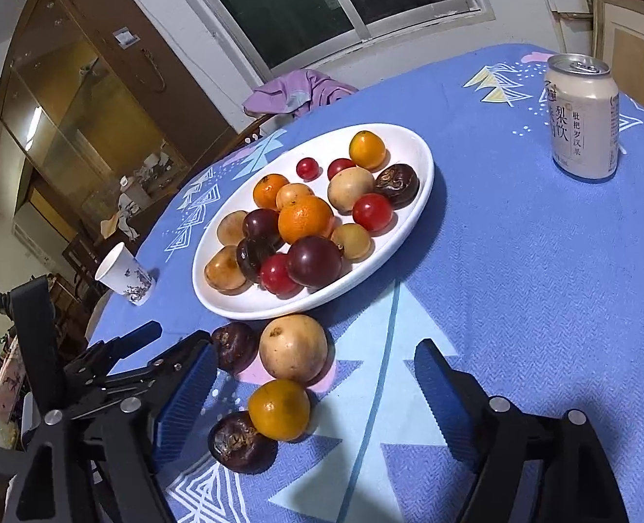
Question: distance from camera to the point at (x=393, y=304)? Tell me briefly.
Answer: 19.7cm.

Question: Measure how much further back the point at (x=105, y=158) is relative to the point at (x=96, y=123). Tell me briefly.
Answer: By about 22.4cm.

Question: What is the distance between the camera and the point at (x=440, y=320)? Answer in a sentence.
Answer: It's roughly 17.2cm from the lens.

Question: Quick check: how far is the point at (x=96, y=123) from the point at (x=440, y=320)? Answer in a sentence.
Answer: I get 168.8cm.

